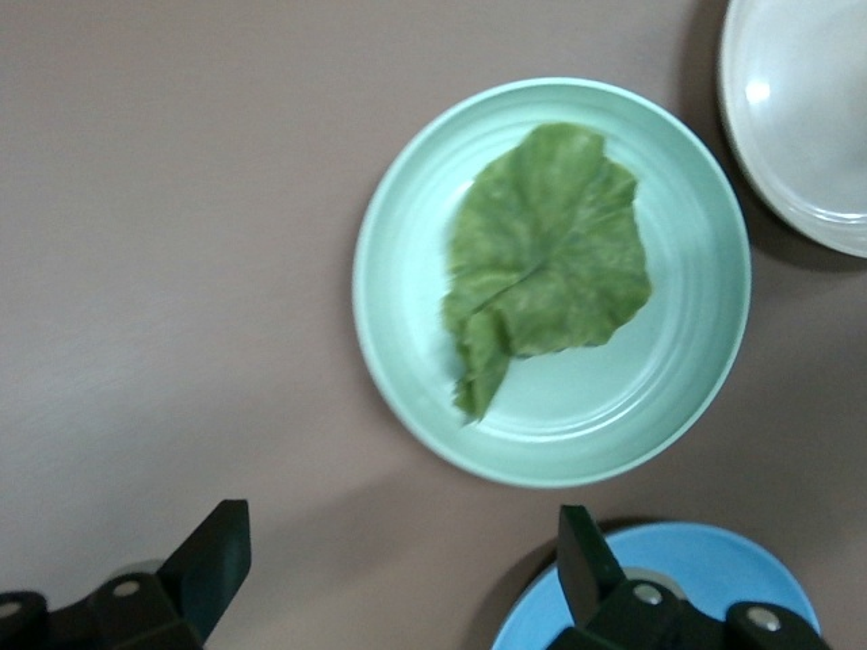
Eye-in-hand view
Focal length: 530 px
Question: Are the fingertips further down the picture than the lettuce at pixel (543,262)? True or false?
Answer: true

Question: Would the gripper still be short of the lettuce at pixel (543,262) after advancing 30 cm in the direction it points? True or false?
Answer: false

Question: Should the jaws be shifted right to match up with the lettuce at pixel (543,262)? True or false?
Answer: true

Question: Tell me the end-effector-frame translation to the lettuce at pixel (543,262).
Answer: 6.4 cm right, 8.8 cm up, 11.3 cm forward

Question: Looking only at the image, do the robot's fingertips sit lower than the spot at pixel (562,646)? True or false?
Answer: false

